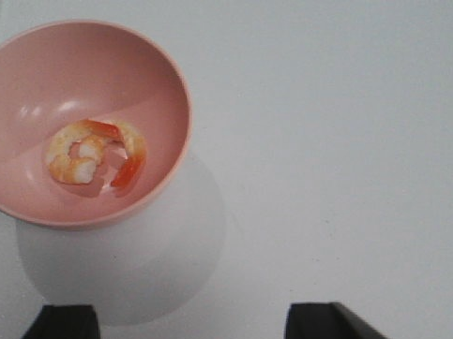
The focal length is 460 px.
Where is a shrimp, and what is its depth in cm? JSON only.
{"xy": [92, 136], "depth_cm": 30.6}
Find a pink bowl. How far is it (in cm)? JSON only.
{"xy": [60, 74], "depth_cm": 30.4}
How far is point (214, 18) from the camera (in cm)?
36.7
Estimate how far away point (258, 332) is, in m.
0.29
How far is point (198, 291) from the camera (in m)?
0.29
